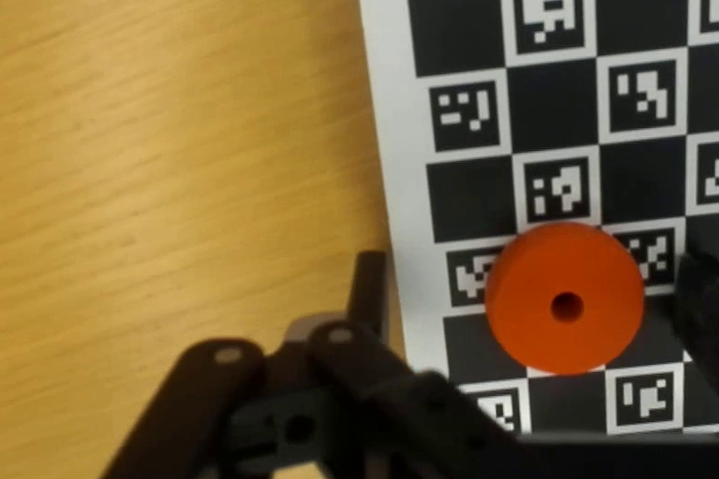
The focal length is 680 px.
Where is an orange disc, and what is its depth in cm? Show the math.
Position in the image: (566, 341)
Endpoints: (485, 298), (643, 298)
Size in pixels = 643 − 485 = 158 px
True size ≈ 3.6 cm
Depth = focal length × true size ÷ size in pixels = 680 × 3.6 ÷ 158 = 15.5 cm
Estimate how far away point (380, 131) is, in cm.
15.4
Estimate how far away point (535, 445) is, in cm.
9.5
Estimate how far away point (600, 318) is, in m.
0.16
